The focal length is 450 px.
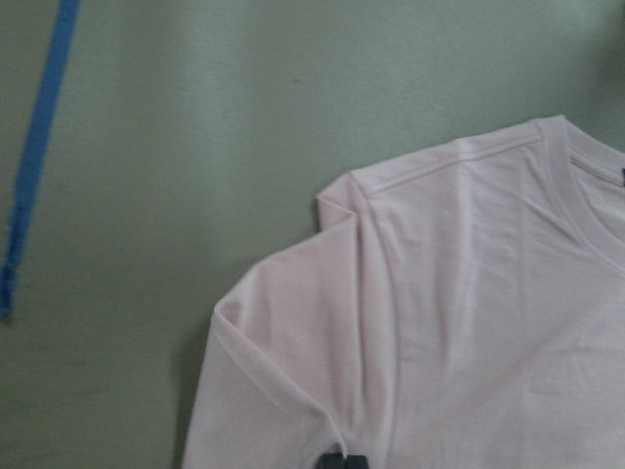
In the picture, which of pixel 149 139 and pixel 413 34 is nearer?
pixel 149 139

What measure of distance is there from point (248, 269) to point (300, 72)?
0.115 m

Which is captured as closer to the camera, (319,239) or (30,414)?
(30,414)

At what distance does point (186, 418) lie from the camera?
20.3cm

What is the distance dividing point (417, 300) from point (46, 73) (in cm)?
21.9

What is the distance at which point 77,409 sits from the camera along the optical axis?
0.194 metres

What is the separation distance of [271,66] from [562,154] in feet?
0.615

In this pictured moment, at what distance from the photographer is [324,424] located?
196 millimetres

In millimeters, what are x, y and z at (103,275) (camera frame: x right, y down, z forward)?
(-96, 17, 208)

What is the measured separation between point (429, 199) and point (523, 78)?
114 millimetres

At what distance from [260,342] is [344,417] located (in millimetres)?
54

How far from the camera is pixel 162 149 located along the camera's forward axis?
228mm

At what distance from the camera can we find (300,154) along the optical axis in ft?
0.803

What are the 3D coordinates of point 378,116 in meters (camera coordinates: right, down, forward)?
(0.038, -0.069, 0.261)

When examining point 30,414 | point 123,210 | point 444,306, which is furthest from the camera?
point 444,306

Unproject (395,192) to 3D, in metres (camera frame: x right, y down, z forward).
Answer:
(0.046, -0.025, 0.253)

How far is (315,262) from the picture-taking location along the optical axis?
232 mm

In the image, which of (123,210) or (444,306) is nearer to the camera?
(123,210)

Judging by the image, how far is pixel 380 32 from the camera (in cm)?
27.5

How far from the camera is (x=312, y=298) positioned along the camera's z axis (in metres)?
0.227

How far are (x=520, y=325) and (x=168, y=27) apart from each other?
0.822ft

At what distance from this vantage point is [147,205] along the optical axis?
220 millimetres

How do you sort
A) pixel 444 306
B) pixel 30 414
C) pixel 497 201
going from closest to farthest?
pixel 30 414 → pixel 444 306 → pixel 497 201
